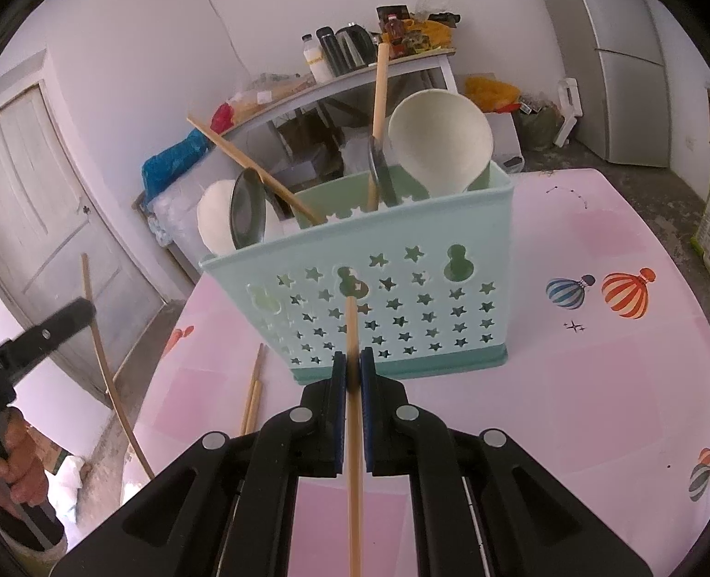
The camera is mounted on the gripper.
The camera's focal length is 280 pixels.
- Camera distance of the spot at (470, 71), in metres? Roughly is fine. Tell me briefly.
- Looks like 1.5 meters.
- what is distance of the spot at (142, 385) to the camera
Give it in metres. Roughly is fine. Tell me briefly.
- Close to 1.1 meters.
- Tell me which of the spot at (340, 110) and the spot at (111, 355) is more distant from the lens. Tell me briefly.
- Probably the spot at (340, 110).
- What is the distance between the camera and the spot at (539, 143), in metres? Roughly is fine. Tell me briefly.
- About 1.4 meters from the camera.
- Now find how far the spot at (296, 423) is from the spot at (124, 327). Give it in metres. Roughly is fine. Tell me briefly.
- 2.0 meters or so.
